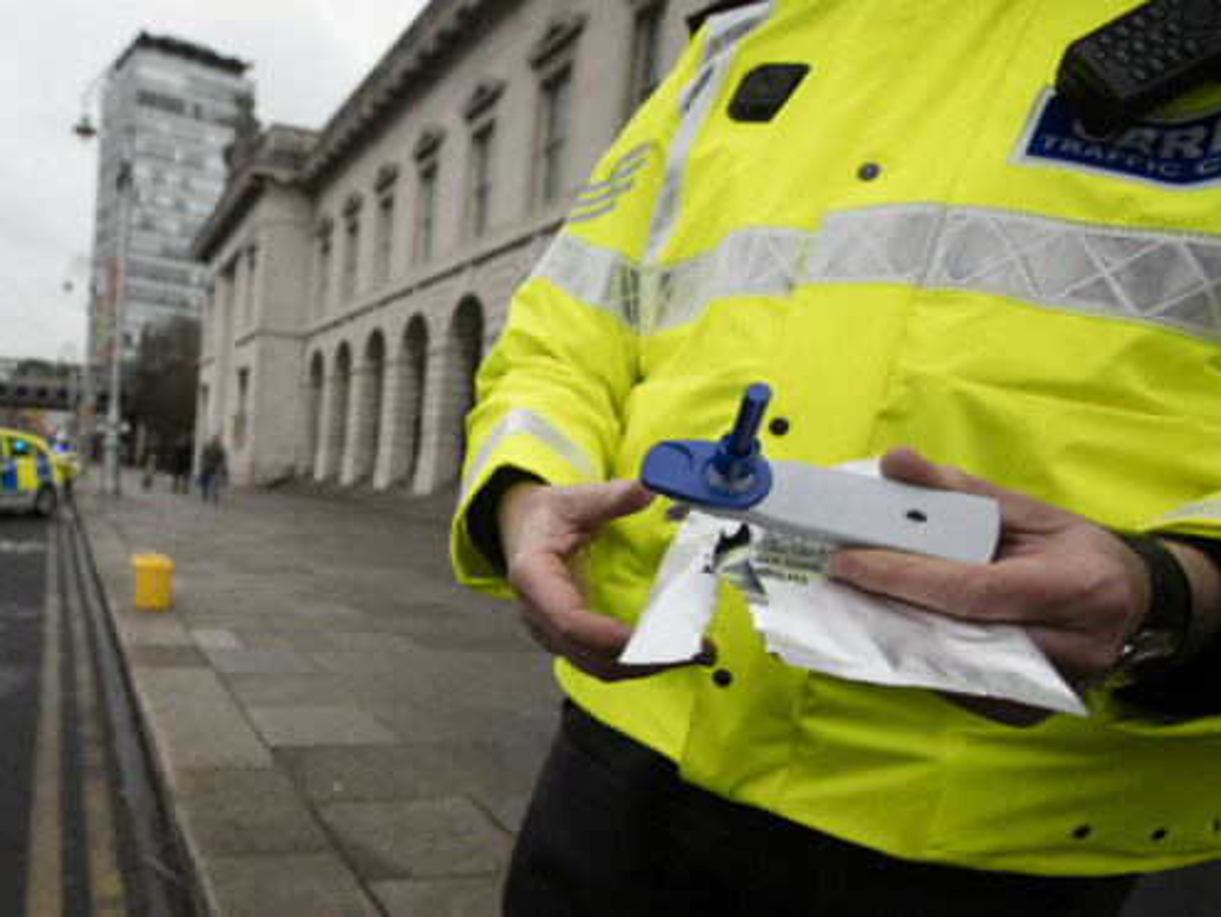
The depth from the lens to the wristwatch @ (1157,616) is 49 cm.
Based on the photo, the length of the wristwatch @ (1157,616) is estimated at 6 cm.
